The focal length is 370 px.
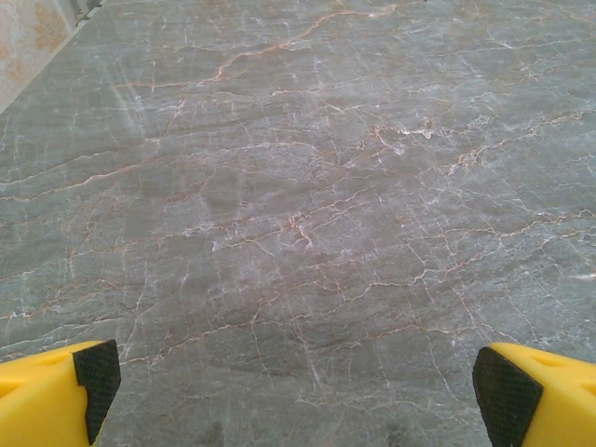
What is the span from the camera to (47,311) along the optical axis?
0.170 metres

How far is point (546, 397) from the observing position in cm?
6.9

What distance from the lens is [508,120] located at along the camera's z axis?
0.241m

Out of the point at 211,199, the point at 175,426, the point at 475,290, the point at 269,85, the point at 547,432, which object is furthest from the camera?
the point at 269,85

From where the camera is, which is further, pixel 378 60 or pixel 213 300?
pixel 378 60

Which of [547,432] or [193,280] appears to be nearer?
[547,432]

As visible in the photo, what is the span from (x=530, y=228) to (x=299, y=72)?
0.631 ft

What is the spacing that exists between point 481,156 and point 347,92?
10.2 cm

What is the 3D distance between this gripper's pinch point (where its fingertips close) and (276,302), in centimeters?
7.6

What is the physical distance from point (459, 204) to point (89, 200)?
20.9 cm

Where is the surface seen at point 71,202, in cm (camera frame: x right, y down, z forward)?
(-12.8, -1.3, 21.0)

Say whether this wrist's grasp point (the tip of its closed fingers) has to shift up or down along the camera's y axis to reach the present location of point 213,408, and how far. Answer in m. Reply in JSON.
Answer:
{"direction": "down", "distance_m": 0.038}

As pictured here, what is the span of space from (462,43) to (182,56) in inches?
9.14

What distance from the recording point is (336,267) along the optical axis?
179 mm

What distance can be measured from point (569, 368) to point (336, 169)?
6.28 inches

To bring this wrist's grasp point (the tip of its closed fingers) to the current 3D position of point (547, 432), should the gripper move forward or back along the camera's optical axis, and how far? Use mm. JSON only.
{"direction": "back", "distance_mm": 24}

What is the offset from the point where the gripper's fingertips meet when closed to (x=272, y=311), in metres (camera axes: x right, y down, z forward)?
(-0.011, 0.005, 0.073)

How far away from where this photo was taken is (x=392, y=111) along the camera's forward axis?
250 mm

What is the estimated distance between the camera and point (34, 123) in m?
0.254

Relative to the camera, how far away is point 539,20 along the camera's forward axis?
32.0 cm

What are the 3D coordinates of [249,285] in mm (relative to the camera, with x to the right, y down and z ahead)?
(-21, 29, 175)

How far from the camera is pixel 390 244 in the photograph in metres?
0.186

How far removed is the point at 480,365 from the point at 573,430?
29 mm

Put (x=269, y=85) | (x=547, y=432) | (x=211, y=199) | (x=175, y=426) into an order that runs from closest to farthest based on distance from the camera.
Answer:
(x=547, y=432) → (x=175, y=426) → (x=211, y=199) → (x=269, y=85)

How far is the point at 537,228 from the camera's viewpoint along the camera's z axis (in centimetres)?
18.9

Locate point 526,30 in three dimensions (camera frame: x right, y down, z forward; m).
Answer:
(0.199, -0.165, 0.309)

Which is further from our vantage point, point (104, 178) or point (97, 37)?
point (97, 37)
